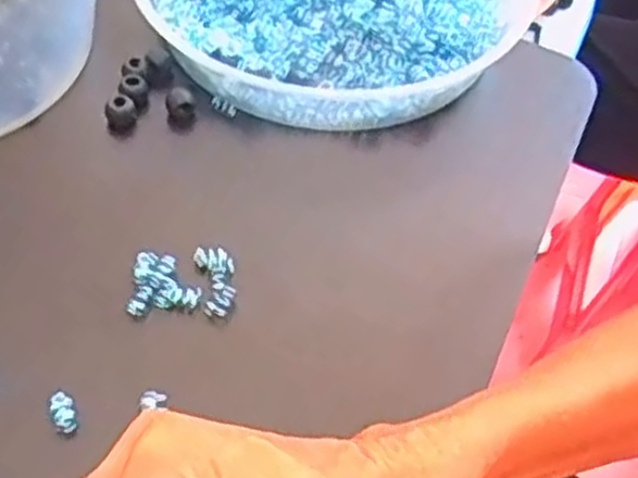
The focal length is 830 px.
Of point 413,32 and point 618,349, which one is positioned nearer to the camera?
point 618,349

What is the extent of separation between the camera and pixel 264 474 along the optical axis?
228 millimetres

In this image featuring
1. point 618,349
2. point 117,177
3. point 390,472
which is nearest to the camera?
point 390,472

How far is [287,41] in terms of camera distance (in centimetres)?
47.4

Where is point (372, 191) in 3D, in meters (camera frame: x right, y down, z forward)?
(0.028, -0.025, 0.448)

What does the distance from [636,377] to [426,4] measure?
0.261 meters

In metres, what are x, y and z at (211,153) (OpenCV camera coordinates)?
(-0.058, -0.045, 0.448)

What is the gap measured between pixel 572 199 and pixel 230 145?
3.772ft

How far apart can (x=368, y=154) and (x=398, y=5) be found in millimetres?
91

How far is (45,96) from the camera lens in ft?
1.436

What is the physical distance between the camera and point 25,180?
42.9 cm

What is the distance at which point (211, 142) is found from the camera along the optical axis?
17.69 inches

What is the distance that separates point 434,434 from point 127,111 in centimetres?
25.5

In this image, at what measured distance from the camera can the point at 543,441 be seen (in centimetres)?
28.1

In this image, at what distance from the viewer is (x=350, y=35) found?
48.2cm

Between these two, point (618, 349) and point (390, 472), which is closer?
point (390, 472)

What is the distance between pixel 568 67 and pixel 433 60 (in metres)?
0.087

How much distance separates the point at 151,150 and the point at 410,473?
0.846 feet

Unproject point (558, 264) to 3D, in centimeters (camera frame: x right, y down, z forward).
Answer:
(37.8, 4.2, 135.1)

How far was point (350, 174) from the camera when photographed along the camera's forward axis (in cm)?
45.0

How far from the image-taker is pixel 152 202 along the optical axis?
442mm

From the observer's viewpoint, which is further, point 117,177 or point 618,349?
point 117,177

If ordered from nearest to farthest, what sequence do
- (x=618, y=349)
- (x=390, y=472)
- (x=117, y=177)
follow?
(x=390, y=472)
(x=618, y=349)
(x=117, y=177)
